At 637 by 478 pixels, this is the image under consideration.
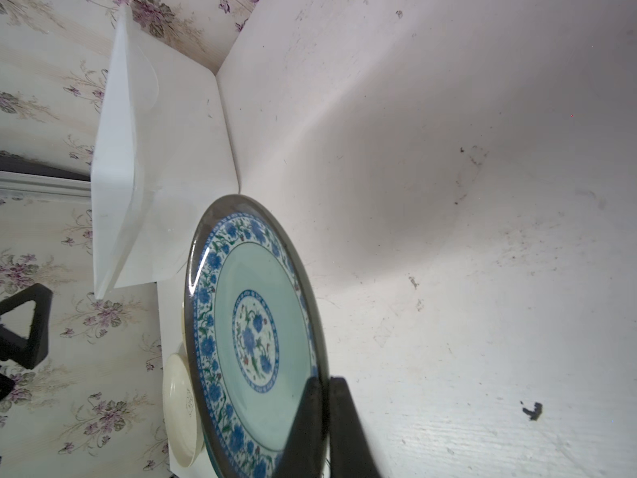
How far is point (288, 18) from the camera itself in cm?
35.3

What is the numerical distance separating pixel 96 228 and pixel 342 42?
63.0cm

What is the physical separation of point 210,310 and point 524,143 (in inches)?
9.12

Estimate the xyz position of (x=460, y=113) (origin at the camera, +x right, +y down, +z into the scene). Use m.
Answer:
(0.107, -0.088, 0.202)

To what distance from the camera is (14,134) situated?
2.010 ft

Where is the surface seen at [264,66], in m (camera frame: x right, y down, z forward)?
(-0.077, -0.231, 0.388)

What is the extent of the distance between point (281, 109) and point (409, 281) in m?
0.27

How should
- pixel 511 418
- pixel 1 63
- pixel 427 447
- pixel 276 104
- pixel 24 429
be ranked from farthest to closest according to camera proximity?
pixel 24 429, pixel 1 63, pixel 276 104, pixel 427 447, pixel 511 418

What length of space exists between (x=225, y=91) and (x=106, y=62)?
0.781ft

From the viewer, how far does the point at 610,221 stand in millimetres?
147

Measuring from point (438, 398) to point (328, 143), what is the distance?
245mm

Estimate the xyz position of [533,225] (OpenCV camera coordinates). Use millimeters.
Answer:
(136, -8, 170)

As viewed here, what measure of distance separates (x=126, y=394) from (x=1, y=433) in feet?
0.69

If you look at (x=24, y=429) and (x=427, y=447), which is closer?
(x=427, y=447)

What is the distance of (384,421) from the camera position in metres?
0.24

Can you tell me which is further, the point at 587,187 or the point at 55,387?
the point at 55,387

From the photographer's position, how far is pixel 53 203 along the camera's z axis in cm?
71.1

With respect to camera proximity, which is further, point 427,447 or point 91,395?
point 91,395

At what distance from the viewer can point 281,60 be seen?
36.1cm

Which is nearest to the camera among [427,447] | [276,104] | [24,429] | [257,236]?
[257,236]

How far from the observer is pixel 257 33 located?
40.3 cm

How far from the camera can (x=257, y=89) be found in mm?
402

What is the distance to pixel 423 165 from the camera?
0.22 meters
